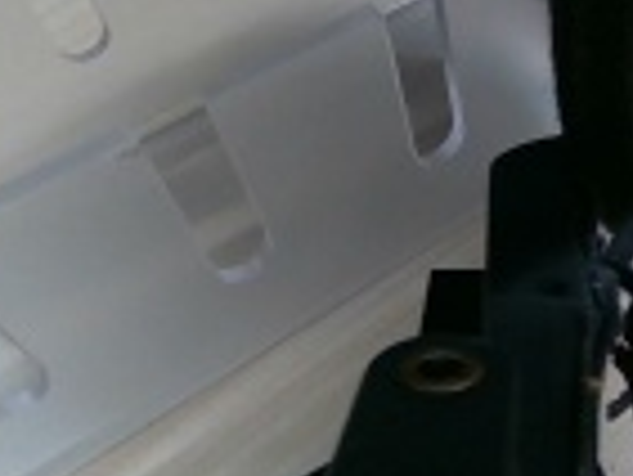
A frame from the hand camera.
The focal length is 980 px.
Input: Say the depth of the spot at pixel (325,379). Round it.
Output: 0.18 m.
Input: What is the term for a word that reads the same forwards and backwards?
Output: Such a word is called a palindrome.
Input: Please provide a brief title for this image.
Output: Slotted Pale Panel Beside Black Hardware
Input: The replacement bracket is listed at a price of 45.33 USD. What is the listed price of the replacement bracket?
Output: 45.33 USD
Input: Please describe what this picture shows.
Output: The picture shows a pale, slightly translucent panel with rounded slots above a light streaked surface, with a dark mechanical part containing a brass-coloured ring at the right.
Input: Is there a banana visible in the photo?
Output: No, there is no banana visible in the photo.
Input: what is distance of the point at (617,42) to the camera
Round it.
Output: 0.08 m.
